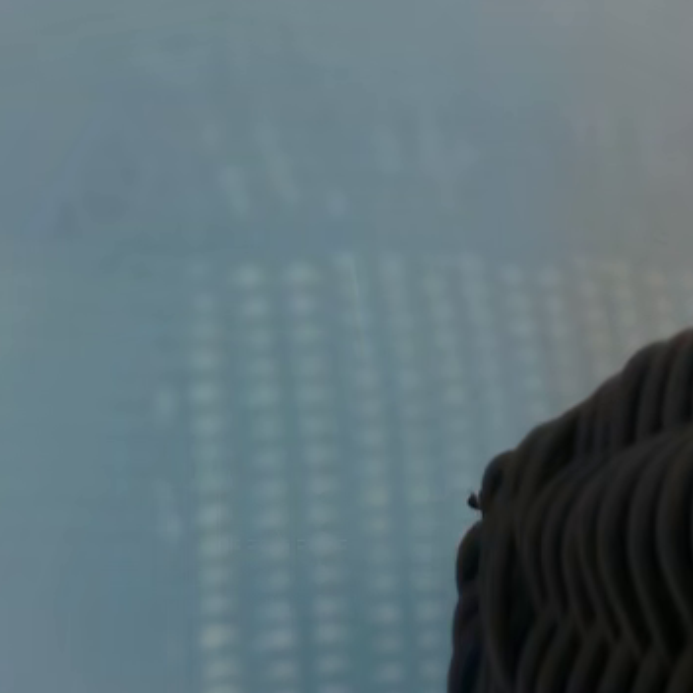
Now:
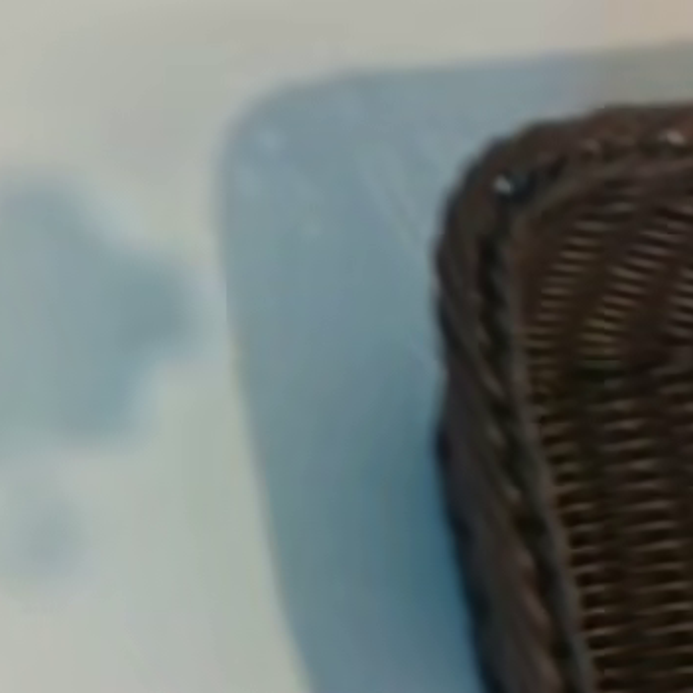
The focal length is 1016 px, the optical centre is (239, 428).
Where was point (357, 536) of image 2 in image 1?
[260, 496]
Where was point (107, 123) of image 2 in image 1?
out of view
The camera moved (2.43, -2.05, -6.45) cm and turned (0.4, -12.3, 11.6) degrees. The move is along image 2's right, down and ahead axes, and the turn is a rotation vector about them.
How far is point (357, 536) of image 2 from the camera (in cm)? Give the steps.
In image 1: (260, 496)
Lens distortion: small
Without the rotation = (260, 496) rotated by (-0.4, 12.3, -11.6) degrees = (496, 477)
Shift in x = 496 - 357 = 139 px
Pixels from centre = 496 - 239 = 257 px
Depth = (focal length * move right - pixels from centre * move ahead) / shift = (1016 * 2.43 - 257 * (-6.45)) / 139 = (2468.88 - (-1657.65)) / 139 = 4126.53 / 139 = 29.7 cm
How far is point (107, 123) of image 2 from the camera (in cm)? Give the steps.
In image 1: out of view, so can't triangulate
Depth ~ 28.8 cm
